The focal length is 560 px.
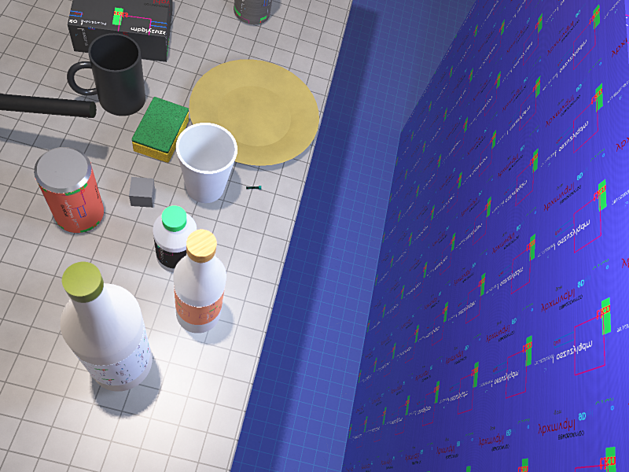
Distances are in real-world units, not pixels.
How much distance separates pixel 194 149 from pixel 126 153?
0.394 feet

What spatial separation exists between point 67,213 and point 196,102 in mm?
283

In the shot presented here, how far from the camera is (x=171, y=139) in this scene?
840mm

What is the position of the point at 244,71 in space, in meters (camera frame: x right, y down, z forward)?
(-0.117, -0.276, 0.947)

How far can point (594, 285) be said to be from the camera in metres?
0.651

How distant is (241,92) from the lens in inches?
36.93

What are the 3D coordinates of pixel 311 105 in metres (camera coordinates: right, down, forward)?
(-0.005, -0.217, 0.940)

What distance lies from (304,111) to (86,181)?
386mm

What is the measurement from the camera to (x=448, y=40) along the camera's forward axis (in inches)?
93.70

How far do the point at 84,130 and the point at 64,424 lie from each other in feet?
1.404

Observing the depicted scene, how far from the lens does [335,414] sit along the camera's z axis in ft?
5.354

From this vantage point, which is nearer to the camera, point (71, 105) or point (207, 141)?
point (71, 105)

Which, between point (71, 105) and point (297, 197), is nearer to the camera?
point (71, 105)

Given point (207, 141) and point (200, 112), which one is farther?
point (200, 112)

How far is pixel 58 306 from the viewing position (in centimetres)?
73.8

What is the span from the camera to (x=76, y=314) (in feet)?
1.672

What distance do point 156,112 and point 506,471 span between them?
704 mm

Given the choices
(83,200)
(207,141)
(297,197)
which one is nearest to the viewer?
(83,200)

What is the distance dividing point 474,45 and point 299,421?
112.5 centimetres

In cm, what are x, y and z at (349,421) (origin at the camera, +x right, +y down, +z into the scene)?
(10.1, 53.6, 163.1)

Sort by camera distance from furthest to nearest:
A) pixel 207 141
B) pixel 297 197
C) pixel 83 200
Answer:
pixel 297 197 → pixel 207 141 → pixel 83 200

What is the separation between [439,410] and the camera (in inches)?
39.50

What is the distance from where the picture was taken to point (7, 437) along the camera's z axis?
26.12 inches
